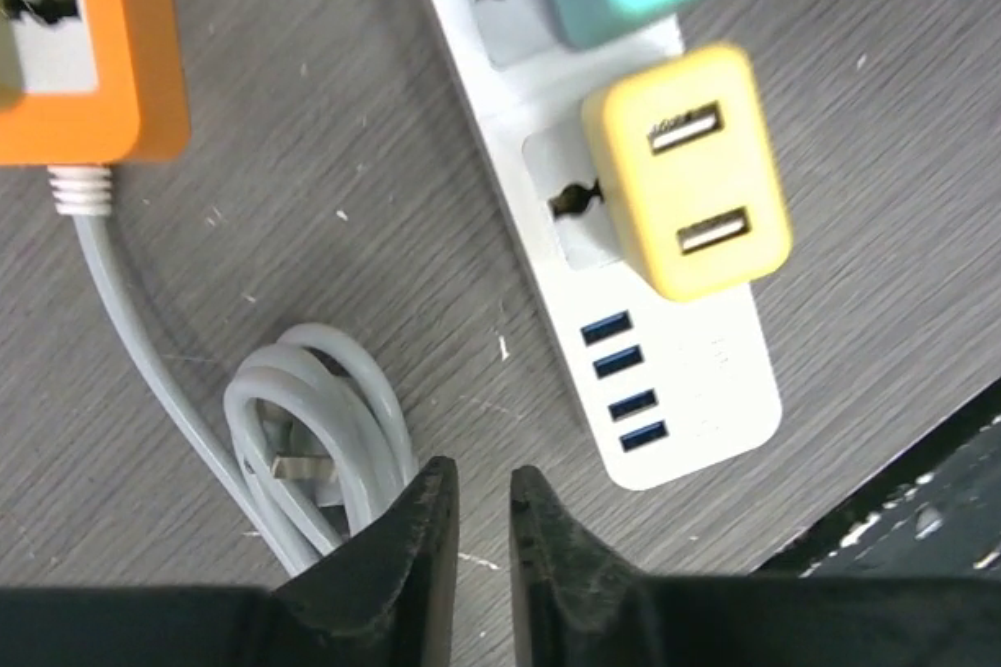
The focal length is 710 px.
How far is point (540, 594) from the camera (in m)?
0.08
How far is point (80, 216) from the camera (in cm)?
17.3
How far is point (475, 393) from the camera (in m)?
0.21
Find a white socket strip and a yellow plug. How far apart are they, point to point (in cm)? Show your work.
White socket strip: at (697, 399), depth: about 18.1 cm
Yellow plug: at (673, 125), depth: about 11.7 cm
Difference across the image: about 5.1 cm
Depth difference = 18.1 - 11.7 = 6.4 cm
Distance = sqrt(difference across the image^2 + depth difference^2) = sqrt(5.1^2 + 6.4^2) = 8.2 cm
